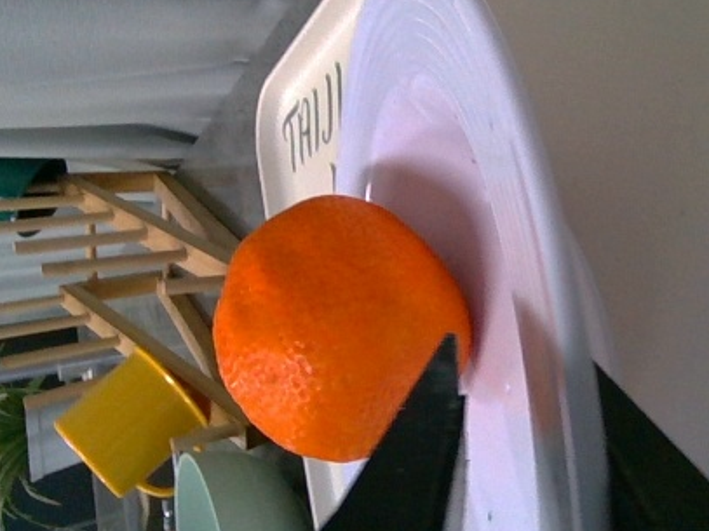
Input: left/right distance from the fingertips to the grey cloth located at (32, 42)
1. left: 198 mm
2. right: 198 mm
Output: 1.
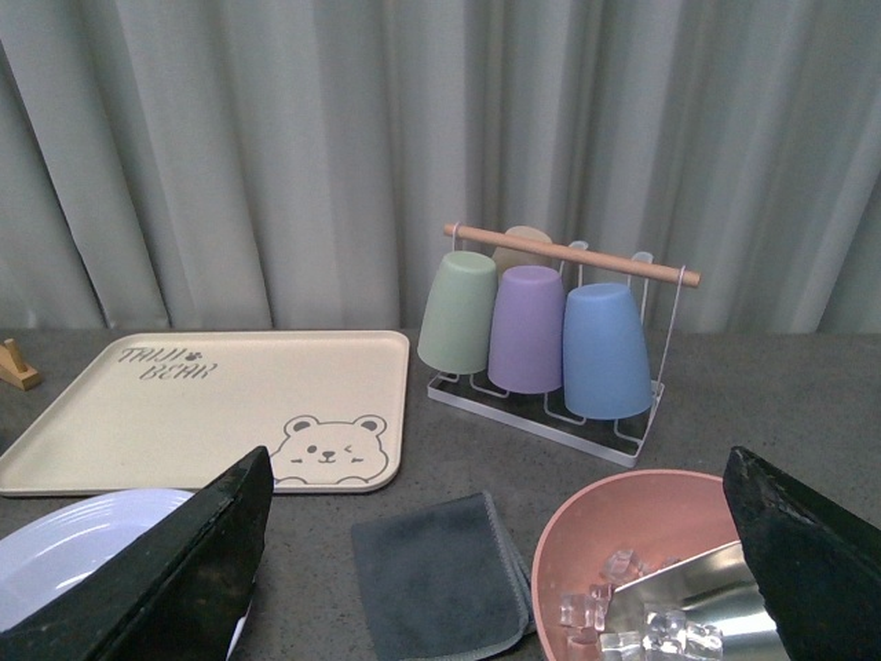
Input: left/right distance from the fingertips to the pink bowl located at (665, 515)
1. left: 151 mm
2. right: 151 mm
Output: 2.
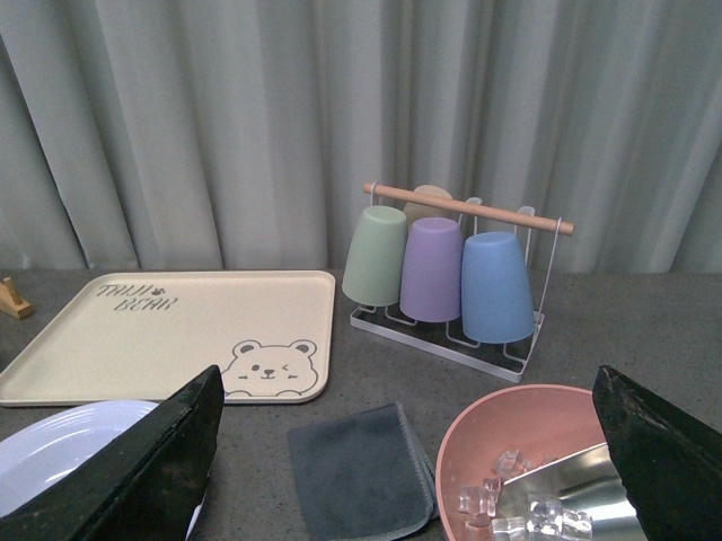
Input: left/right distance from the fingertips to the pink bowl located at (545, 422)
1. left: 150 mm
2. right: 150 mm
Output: 2.
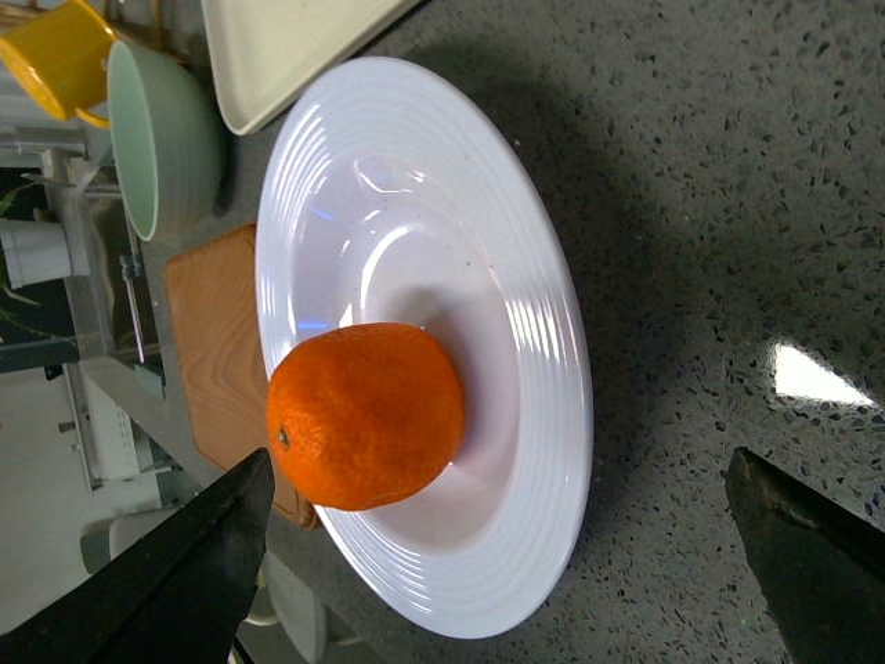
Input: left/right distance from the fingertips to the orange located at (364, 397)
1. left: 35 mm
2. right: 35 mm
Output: 1.
